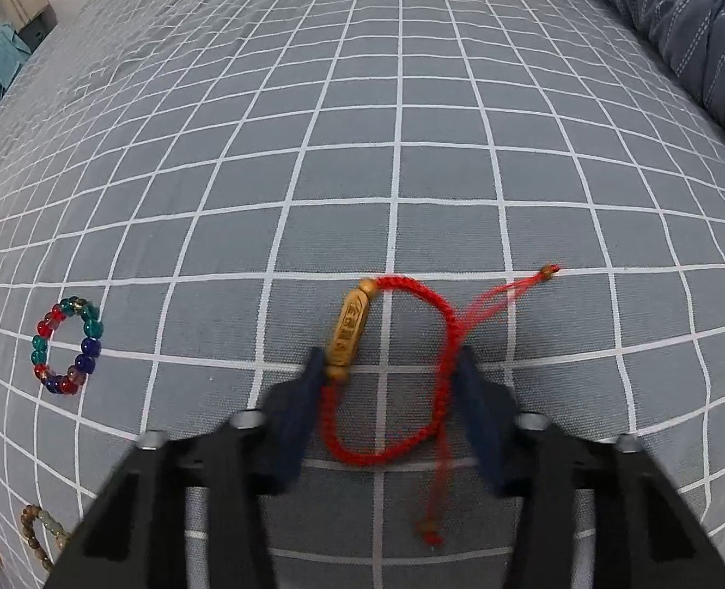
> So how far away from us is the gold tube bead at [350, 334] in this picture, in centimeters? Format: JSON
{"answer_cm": 12.1}
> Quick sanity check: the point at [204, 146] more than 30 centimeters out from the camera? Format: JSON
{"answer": false}
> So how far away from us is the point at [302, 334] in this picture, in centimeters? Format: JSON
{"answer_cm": 12.5}
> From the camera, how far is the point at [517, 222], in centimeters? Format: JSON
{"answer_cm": 13.6}
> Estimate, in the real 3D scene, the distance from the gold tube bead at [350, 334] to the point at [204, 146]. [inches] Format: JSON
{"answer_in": 6.0}
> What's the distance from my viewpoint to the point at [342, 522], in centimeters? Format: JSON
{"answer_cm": 9.7}
